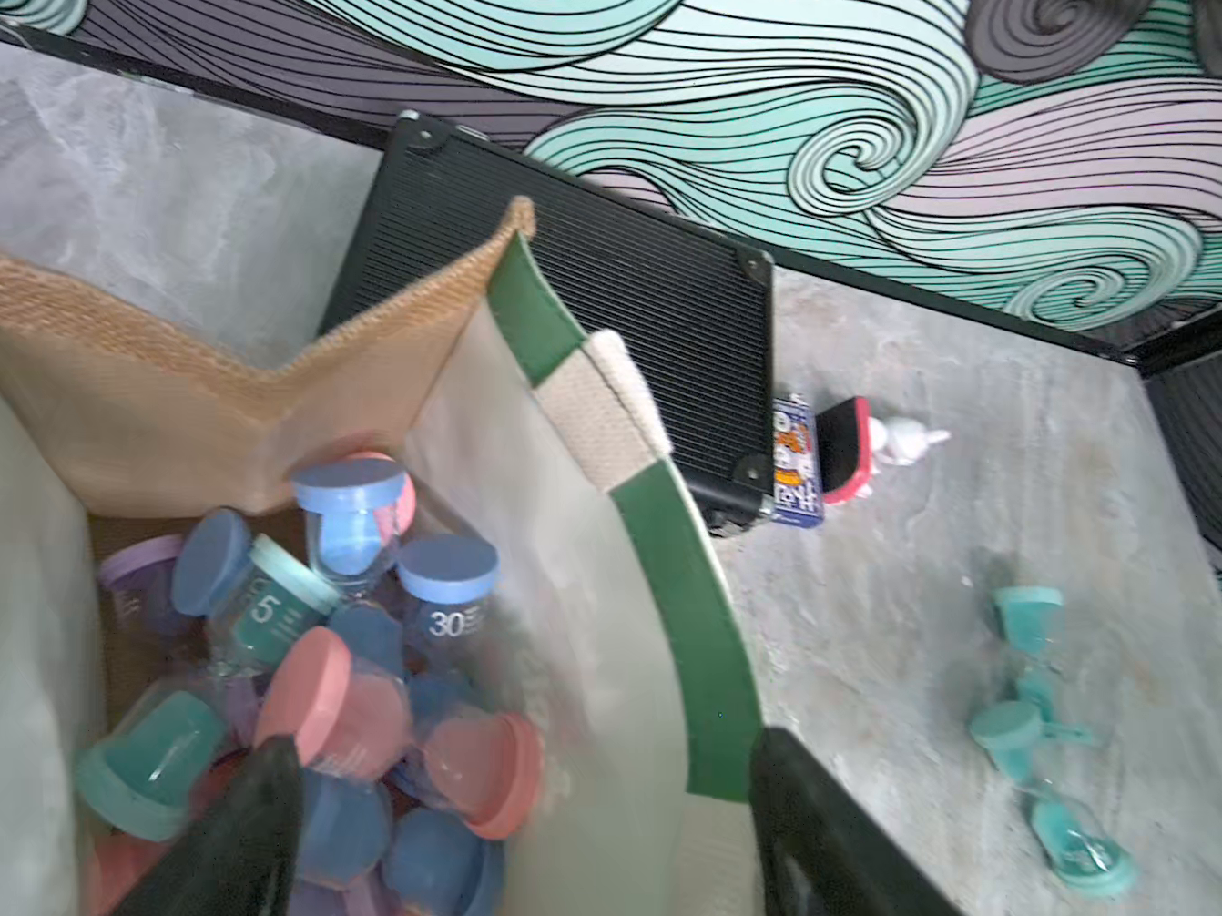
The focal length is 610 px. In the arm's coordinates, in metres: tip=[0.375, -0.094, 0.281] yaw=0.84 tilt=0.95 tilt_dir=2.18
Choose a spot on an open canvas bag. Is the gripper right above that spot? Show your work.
Open canvas bag: at (675, 582)
Spot straight below the gripper: (407, 729)
Error right in the picture ~ 0.064 m
Error up in the picture ~ 0.036 m
Picture right, in the arm's axes = (cos(yaw), sin(yaw)) = (cos(0.84), sin(0.84)) = (0.667, 0.745)
Picture up, in the arm's axes = (-sin(yaw), cos(yaw)) = (-0.745, 0.667)
Move = error right * picture right + error up * picture up = 0.064 * (0.667, 0.745) + 0.036 * (-0.745, 0.667) = (0.016, 0.072) m
Goal = tip + move = (0.375, -0.094) + (0.016, 0.072) = (0.391, -0.022) m
Length of the move = sqrt(0.016**2 + 0.072**2) = 0.074 m
Lined up (within 0.02 m)? 0.074 >= 0.02, so no
